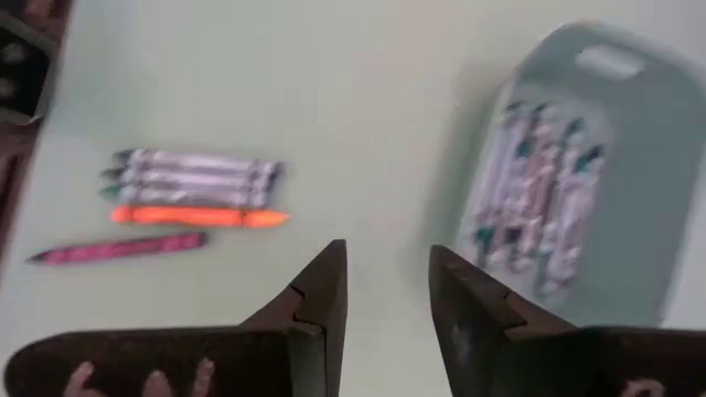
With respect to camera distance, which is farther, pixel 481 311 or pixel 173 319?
pixel 173 319

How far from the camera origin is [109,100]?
20.2 centimetres

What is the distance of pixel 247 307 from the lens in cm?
20.5

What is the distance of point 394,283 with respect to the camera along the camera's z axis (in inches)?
8.48

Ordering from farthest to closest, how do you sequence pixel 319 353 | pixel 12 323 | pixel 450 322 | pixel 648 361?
pixel 12 323
pixel 450 322
pixel 319 353
pixel 648 361

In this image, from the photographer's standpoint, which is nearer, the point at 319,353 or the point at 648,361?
the point at 648,361

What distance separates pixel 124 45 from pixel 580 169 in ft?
0.930

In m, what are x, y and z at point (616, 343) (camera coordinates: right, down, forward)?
(0.028, 0.016, 0.039)

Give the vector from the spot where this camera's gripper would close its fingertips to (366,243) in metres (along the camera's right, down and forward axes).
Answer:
(-0.007, 0.008, 0.106)

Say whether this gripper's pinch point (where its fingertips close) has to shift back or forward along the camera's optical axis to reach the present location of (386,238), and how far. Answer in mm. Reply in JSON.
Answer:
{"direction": "forward", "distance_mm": 107}

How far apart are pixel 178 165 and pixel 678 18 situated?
337 millimetres

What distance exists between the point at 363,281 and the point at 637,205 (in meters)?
0.162

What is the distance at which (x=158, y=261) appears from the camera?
200 millimetres

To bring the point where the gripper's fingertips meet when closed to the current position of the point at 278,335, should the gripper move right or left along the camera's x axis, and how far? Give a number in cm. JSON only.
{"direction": "left", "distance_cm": 1.9}

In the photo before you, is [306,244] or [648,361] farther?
[306,244]

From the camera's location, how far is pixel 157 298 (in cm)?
19.9

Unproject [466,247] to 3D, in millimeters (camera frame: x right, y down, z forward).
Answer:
(62, 29, 213)

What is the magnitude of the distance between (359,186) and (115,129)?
143 millimetres

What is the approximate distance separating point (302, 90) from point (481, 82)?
112 millimetres

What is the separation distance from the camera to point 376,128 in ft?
0.716

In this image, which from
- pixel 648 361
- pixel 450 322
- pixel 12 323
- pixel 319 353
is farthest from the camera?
pixel 12 323

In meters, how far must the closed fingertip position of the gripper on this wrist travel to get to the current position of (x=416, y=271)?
0.113

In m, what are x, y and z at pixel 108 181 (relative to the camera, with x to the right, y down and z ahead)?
(-0.143, -0.010, 0.200)

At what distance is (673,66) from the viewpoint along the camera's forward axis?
176 millimetres

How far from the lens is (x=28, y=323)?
190mm

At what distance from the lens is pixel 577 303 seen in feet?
0.690

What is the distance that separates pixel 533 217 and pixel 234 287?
18.2cm
